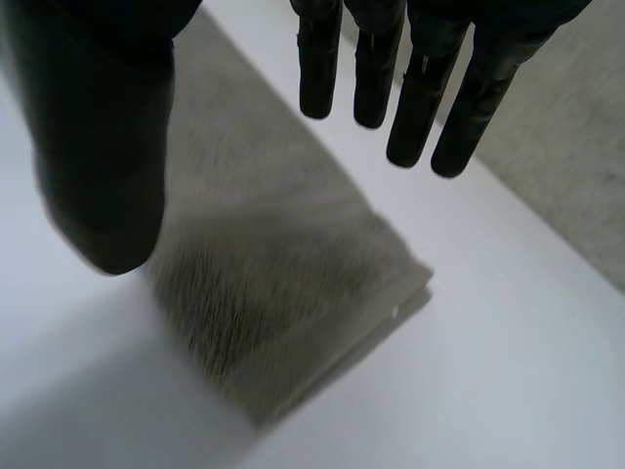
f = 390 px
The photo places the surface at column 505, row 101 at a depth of 60.0 cm.
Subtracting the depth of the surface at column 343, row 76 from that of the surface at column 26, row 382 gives -38.1 cm.
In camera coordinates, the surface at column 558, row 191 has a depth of 59.4 cm.
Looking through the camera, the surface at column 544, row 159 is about 59.2 cm away.
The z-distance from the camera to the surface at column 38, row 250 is 24.5 cm.
